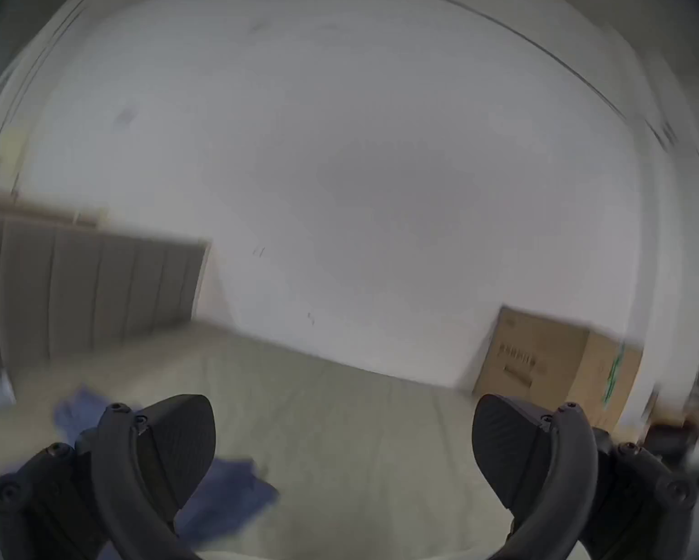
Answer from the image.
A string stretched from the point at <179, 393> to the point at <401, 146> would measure 133.6 centimetres.
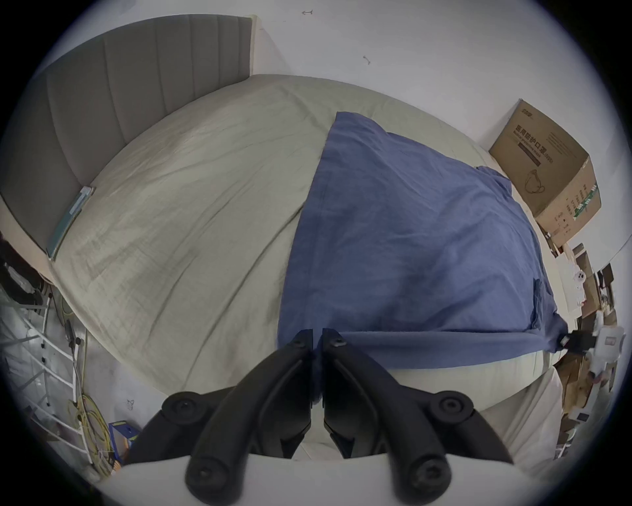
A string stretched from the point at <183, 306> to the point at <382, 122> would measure 55.4 centimetres.
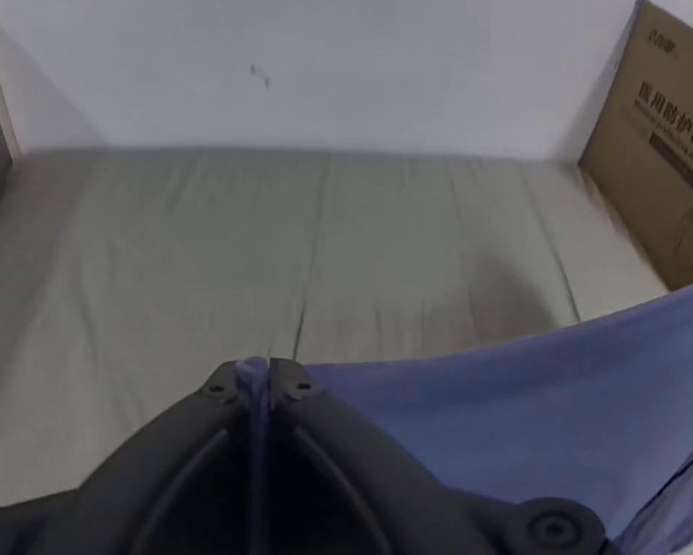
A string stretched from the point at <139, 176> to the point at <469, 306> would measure 65.9 centimetres.
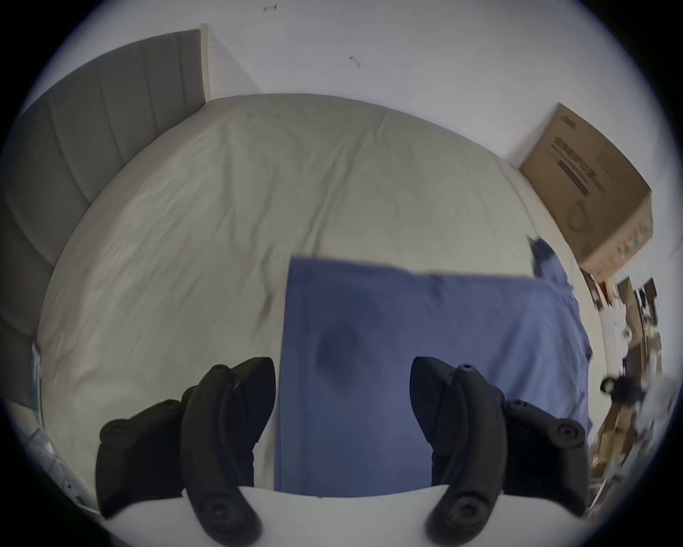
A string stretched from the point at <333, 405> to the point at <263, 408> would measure 7.5 centimetres.
